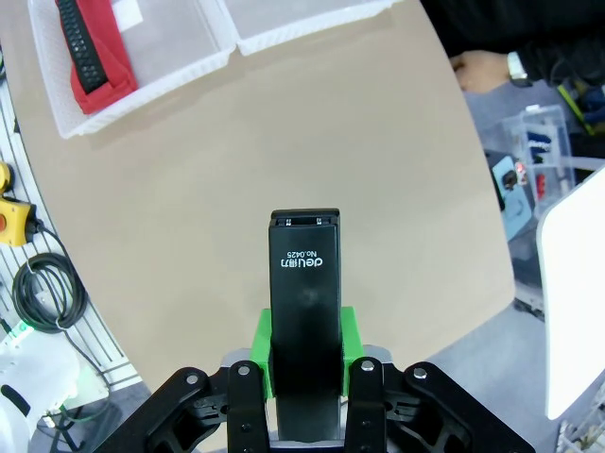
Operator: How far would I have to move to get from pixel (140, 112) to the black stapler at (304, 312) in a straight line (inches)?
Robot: 14.5 inches
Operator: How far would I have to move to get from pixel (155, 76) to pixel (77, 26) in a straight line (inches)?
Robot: 5.0 inches
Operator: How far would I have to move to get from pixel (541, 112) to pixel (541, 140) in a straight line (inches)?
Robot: 5.5 inches
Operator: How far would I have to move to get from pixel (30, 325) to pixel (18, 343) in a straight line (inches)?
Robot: 2.1 inches
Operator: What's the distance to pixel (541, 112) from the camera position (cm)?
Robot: 132.5 centimetres
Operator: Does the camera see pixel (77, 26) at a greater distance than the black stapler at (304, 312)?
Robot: yep
